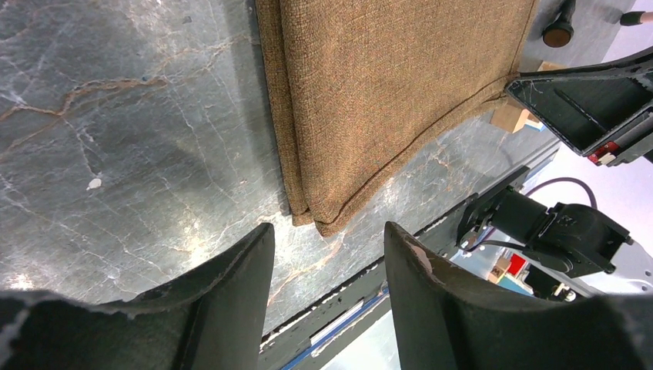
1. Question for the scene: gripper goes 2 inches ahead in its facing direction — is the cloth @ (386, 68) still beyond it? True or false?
True
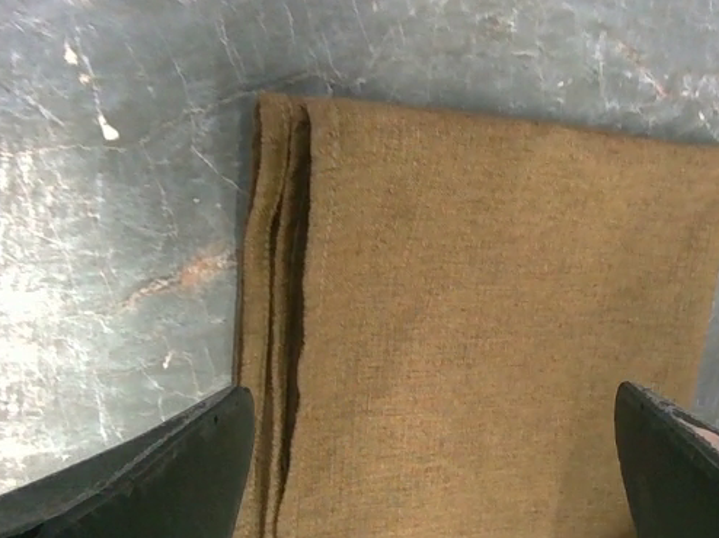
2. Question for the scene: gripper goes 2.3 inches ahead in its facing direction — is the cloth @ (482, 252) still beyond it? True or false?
True
